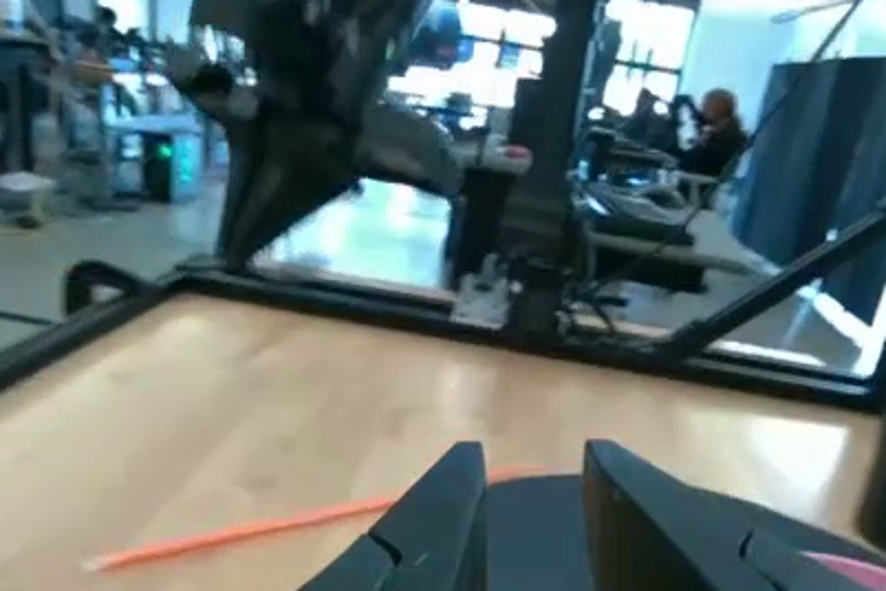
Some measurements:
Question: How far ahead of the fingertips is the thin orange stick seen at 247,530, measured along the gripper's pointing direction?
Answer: ~231mm.

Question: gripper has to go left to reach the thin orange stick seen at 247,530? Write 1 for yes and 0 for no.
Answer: 1

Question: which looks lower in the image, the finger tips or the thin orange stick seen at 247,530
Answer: The thin orange stick seen at 247,530.

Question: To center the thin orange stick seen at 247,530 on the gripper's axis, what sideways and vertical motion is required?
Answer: 127mm left, 174mm down.

